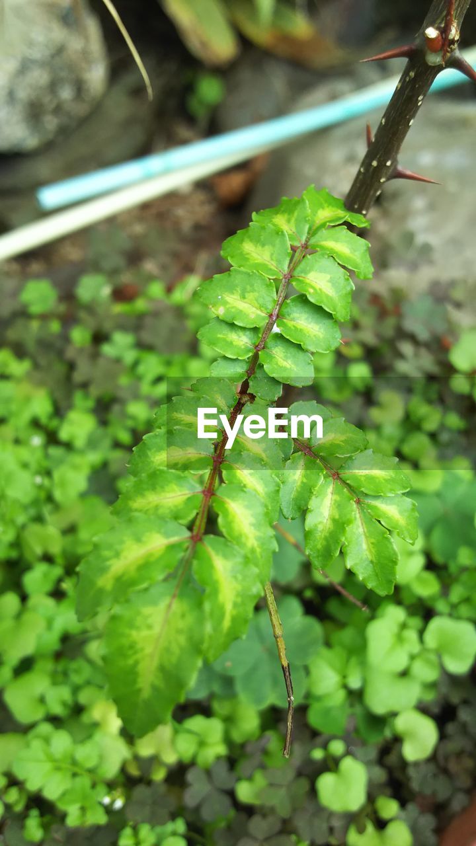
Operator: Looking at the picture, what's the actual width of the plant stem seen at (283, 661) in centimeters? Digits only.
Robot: 0.2
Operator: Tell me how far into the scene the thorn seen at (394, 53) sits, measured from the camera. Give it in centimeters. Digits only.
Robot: 19.0
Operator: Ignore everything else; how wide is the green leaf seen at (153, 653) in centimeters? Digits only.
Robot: 1.9
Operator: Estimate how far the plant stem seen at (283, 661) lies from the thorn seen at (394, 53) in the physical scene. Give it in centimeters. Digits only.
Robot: 15.3
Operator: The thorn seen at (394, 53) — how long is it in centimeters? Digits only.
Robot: 1.4
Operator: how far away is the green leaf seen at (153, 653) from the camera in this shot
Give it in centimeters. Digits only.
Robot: 15.0
